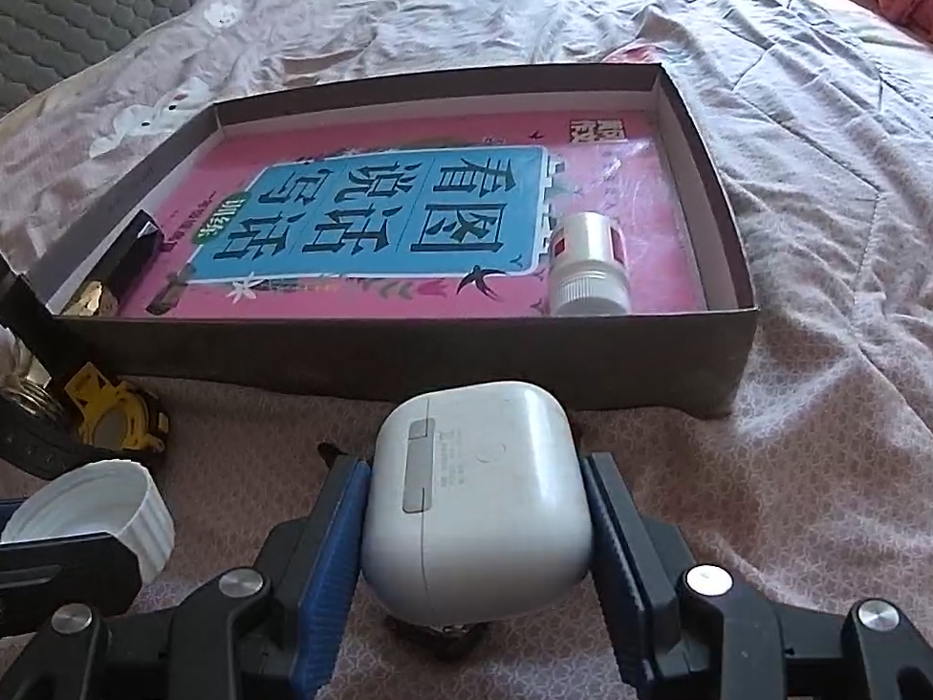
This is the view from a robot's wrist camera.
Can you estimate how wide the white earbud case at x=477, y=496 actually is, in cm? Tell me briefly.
The white earbud case at x=477, y=496 is roughly 4.1 centimeters across.
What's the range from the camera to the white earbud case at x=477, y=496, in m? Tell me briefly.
Along the camera's viewing axis, the white earbud case at x=477, y=496 is 0.102 meters out.
